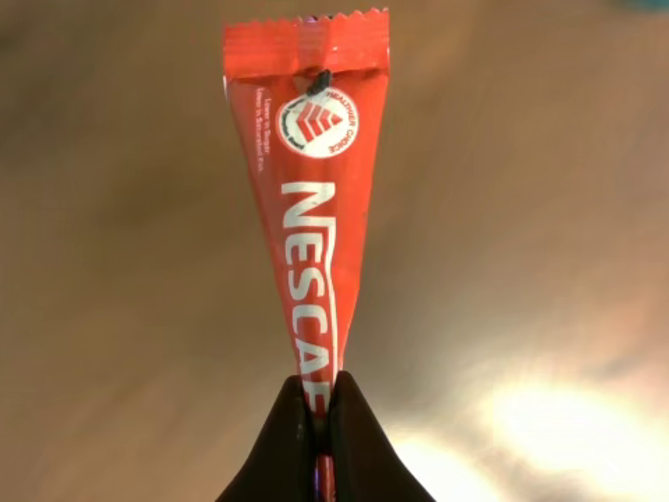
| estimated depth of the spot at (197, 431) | 0.287 m. |
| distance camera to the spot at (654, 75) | 0.338 m. |
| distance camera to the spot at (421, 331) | 0.310 m. |
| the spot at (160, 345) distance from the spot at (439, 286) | 0.189 m. |
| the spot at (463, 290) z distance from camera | 0.315 m. |
